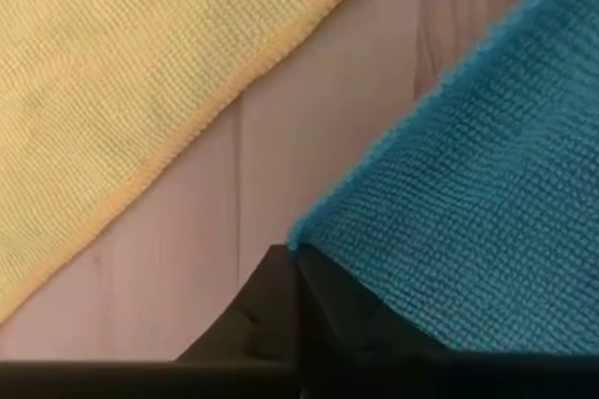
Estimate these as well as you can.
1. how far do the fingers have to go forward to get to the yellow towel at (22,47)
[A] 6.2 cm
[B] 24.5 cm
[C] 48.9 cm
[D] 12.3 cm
A
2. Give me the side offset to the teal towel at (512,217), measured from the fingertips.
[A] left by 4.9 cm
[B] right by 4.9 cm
B
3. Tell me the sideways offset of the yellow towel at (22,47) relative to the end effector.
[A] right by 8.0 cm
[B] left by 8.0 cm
B
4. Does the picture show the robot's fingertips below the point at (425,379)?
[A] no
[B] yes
A
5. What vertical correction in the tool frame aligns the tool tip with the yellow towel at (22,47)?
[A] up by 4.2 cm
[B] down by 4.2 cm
A
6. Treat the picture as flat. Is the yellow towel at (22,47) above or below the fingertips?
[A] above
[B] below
A
